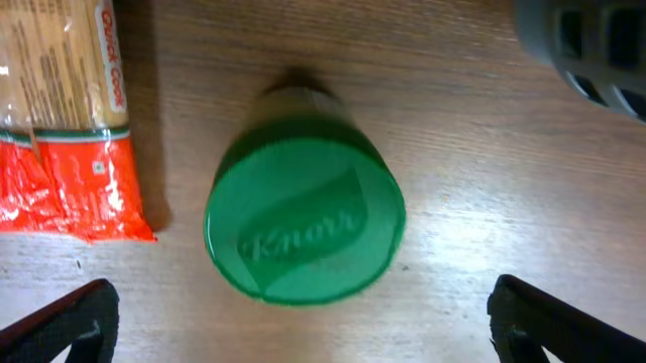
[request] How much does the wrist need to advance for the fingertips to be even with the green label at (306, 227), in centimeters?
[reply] 1.8 cm.
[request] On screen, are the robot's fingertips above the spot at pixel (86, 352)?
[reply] Yes.
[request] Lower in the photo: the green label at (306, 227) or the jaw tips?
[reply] The jaw tips.
